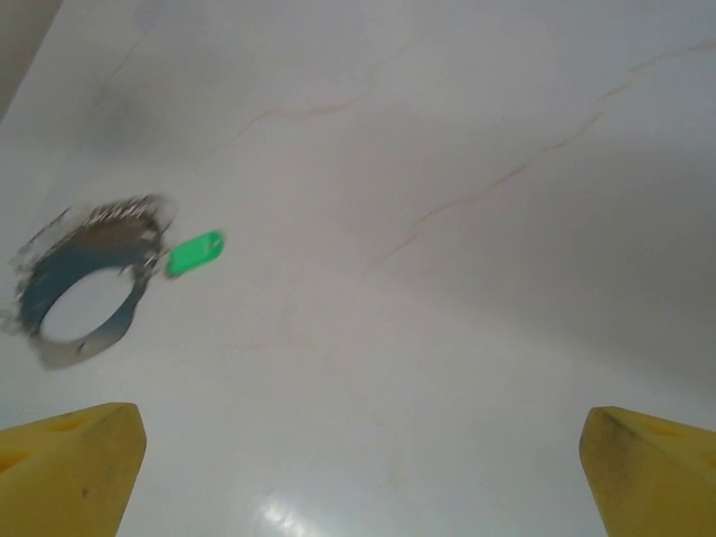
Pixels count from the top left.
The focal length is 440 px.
[request] Relative to my gripper, is the green tag on the left or the right?
[reply] left
[request] If we only count the gripper's forward direction, how far is the green tag from the fingertips (centimeters)? Just the number.
[reply] 20.7
